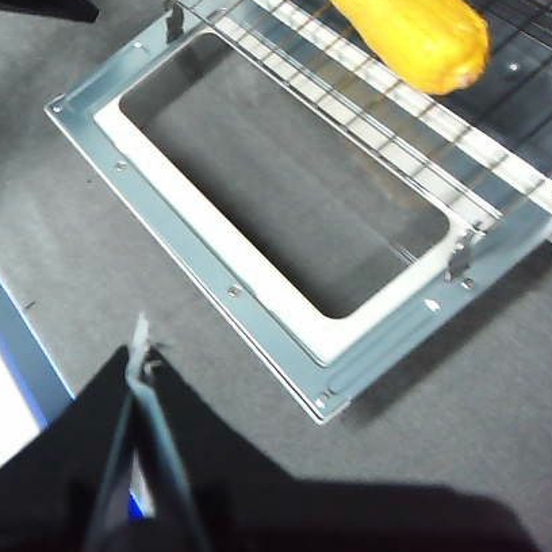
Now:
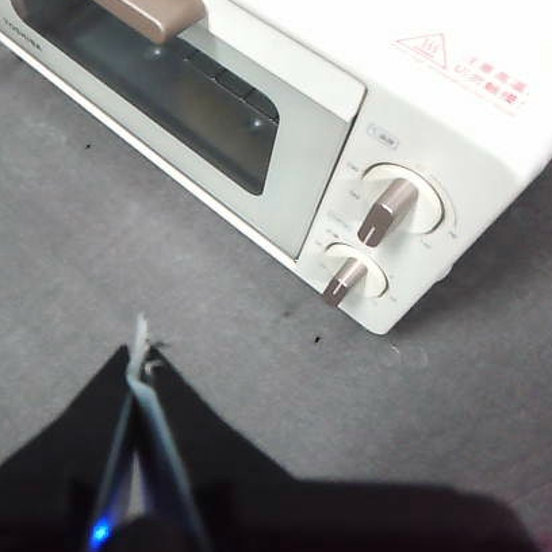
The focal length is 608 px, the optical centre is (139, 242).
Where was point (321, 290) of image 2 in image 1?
out of view
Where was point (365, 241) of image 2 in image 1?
out of view
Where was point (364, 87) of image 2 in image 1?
out of view
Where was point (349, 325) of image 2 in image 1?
out of view
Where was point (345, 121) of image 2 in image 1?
out of view
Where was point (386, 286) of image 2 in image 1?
out of view
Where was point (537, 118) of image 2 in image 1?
out of view
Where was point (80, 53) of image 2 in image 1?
out of view
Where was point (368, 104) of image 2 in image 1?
out of view
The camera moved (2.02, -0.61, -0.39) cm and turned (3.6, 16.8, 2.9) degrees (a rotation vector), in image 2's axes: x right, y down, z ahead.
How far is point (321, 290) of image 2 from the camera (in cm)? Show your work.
Same point in image 1: out of view, so can't triangulate
Depth ≈ 36.4 cm
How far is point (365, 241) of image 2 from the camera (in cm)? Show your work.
Same point in image 1: out of view, so can't triangulate
Depth ≈ 26.6 cm
